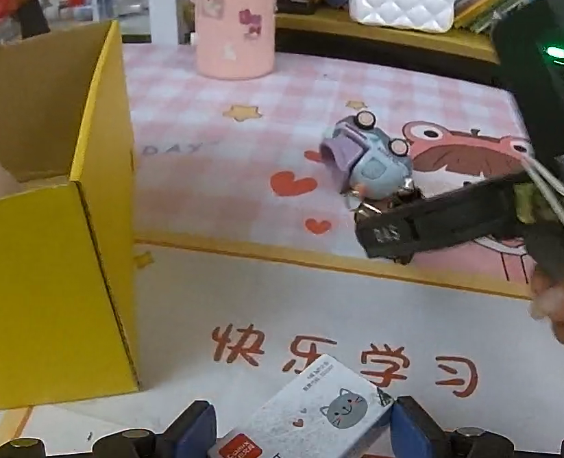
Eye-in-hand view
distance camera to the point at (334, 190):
14.4 inches
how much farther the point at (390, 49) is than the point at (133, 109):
4.8 inches
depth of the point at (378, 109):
19.0 inches
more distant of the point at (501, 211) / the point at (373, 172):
the point at (373, 172)
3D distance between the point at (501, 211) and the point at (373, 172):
6.7 inches
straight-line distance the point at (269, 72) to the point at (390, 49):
6.3 inches
